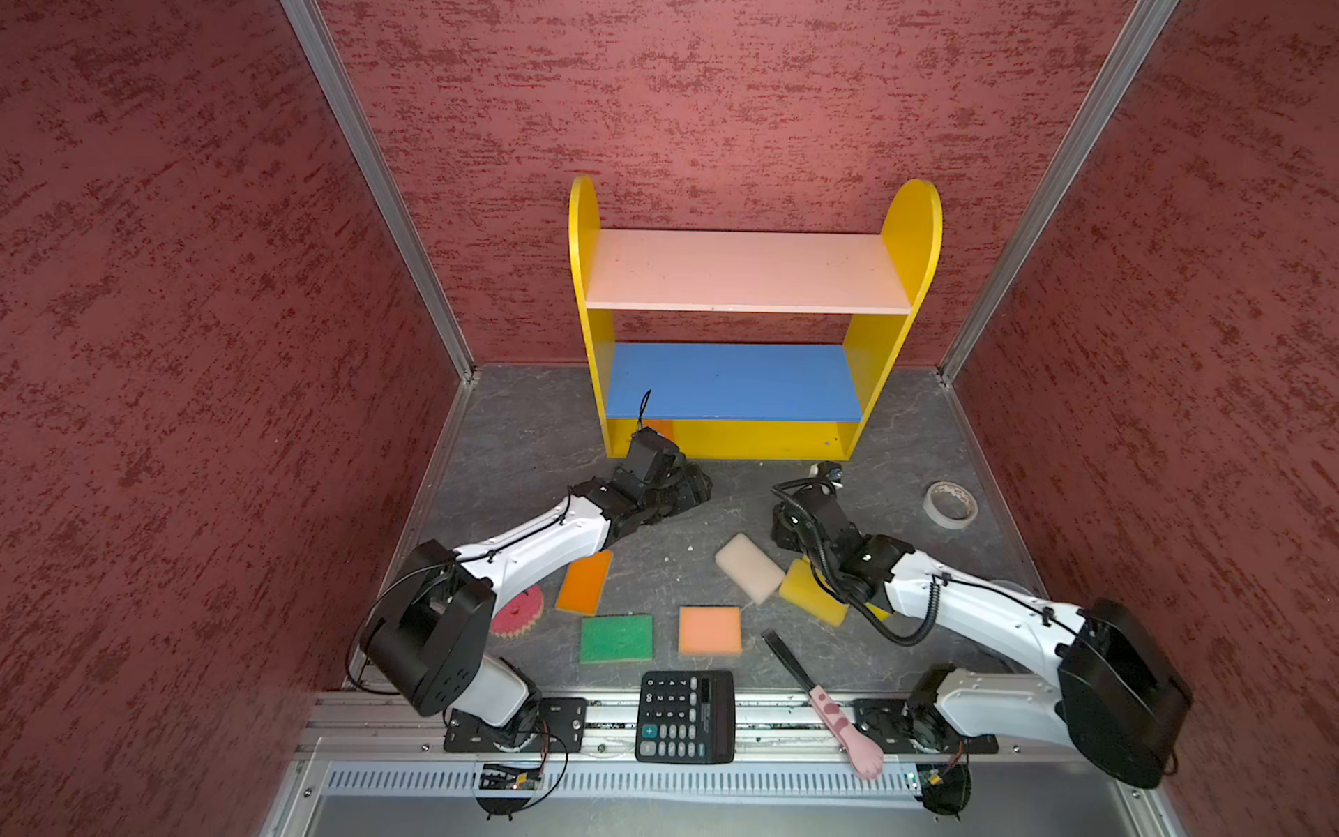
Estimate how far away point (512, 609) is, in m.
0.829
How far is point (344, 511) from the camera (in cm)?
83.5
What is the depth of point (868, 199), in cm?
93.9
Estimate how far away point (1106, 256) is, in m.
0.817
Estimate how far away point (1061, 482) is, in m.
0.910
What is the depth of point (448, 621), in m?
0.435
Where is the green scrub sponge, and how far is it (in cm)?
(603, 637), 82.3 cm
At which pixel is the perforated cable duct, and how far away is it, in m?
(343, 782), 0.708 m
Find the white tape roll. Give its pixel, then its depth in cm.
(947, 505), 100.1 cm
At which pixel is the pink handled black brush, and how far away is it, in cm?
(868, 760), 70.0 cm
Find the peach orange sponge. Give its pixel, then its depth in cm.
(701, 630), 82.0 cm
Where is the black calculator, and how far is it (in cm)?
(685, 716), 74.3 cm
